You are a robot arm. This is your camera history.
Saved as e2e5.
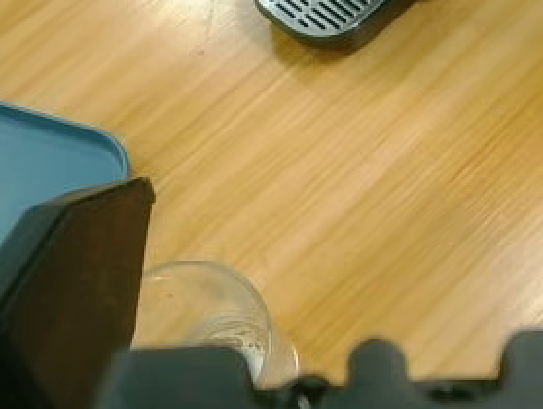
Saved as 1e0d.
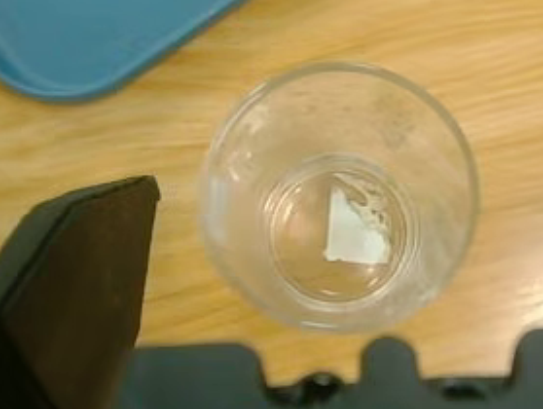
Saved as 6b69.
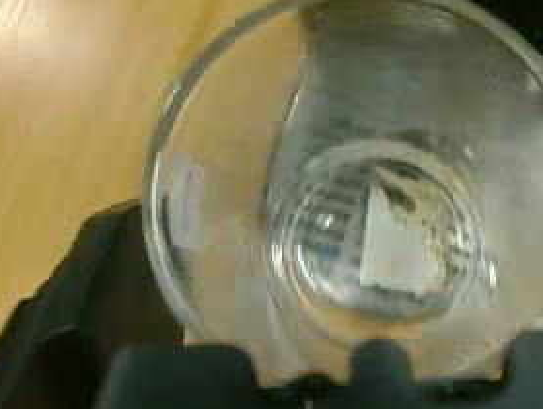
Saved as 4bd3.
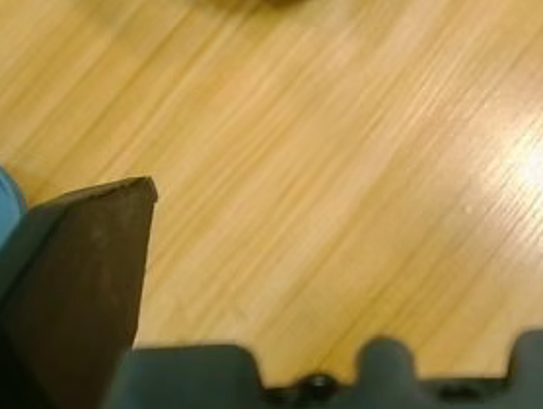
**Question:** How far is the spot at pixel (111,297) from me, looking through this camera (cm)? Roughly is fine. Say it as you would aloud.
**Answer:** Eleven centimetres

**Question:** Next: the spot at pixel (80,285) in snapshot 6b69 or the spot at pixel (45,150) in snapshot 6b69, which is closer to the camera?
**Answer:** The spot at pixel (80,285) in snapshot 6b69

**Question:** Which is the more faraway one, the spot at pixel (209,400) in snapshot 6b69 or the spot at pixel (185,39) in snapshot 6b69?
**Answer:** The spot at pixel (185,39) in snapshot 6b69

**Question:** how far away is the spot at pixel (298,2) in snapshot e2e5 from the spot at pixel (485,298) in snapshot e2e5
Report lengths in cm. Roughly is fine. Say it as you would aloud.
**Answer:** Twenty-one centimetres

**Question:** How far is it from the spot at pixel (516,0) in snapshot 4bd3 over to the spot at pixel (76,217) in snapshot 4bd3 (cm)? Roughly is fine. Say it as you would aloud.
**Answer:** Twenty-three centimetres

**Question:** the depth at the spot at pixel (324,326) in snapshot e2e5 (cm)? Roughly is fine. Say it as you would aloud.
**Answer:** Thirty centimetres

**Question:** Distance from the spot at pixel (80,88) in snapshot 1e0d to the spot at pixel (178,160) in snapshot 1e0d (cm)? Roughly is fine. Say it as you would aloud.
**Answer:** Five centimetres

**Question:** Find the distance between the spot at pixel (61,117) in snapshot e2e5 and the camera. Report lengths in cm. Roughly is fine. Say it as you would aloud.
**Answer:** Thirty-eight centimetres

